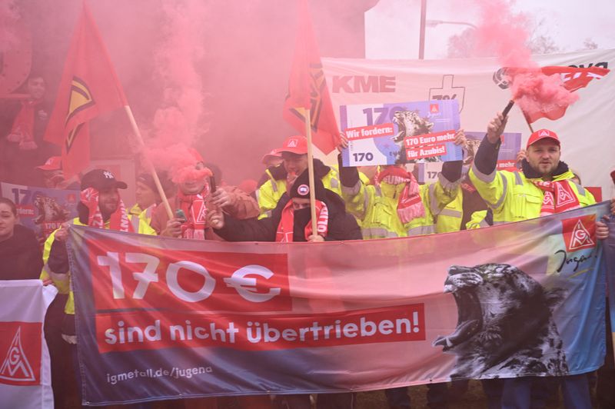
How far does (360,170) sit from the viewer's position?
5.36 metres

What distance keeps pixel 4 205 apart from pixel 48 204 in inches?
53.4

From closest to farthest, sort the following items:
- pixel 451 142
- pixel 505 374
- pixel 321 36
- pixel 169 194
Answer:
pixel 505 374 → pixel 451 142 → pixel 169 194 → pixel 321 36

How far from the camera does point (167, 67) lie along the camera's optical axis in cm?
463

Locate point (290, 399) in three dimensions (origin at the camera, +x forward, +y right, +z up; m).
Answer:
(3.51, -0.09, -1.09)

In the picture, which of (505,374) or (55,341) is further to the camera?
(55,341)

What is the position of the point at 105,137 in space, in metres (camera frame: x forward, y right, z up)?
(7.74, -2.48, 0.82)

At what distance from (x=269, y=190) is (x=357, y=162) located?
1.24 meters

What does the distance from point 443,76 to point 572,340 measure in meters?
3.77

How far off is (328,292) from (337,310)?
112mm

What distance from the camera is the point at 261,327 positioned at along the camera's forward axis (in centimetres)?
342

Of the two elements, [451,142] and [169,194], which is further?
[169,194]

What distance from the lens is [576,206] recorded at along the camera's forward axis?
3.84 meters

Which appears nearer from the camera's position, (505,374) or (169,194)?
(505,374)

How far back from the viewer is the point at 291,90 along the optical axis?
3857 millimetres

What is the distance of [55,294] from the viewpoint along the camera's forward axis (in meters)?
3.72

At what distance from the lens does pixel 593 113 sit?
21.3ft

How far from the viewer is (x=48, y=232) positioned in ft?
18.4

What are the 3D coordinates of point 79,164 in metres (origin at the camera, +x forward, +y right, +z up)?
(3.69, -1.34, 0.24)

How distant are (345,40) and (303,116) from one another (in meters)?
3.93

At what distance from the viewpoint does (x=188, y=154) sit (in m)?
3.63

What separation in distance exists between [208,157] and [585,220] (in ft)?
16.9

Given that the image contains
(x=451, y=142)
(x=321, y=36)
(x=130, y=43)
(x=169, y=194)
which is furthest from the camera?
(x=321, y=36)
